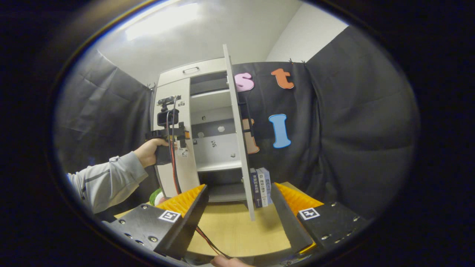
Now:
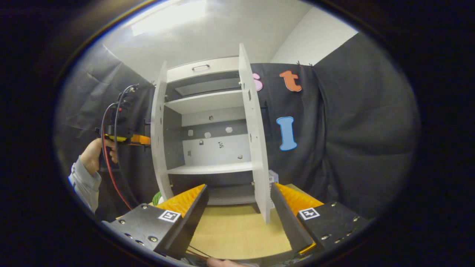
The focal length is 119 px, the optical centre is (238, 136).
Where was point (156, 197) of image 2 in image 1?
[153, 195]
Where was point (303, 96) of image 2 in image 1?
[296, 93]
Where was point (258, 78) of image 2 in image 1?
[249, 77]
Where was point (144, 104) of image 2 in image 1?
[141, 107]
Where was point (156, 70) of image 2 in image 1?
[151, 74]
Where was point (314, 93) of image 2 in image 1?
[307, 89]
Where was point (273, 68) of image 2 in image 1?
[265, 67]
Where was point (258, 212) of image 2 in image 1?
[248, 209]
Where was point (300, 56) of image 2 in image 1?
[294, 54]
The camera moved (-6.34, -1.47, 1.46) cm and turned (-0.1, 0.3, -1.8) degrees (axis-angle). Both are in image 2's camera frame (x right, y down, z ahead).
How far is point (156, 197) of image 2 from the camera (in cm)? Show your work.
In image 1: (153, 195)
Lens distortion: too large to triangulate
Depth ≈ 55.3 cm
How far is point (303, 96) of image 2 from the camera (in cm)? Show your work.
In image 1: (296, 93)
Lens distortion: too large to triangulate
Depth ≈ 92.9 cm
